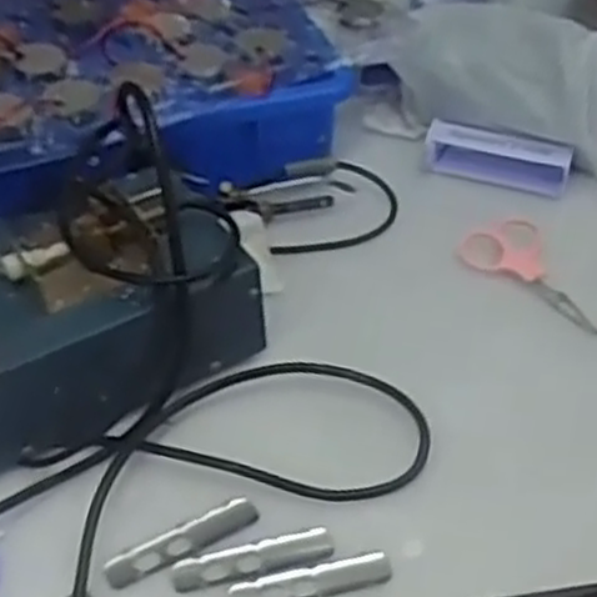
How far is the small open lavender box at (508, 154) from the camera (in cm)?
66.2
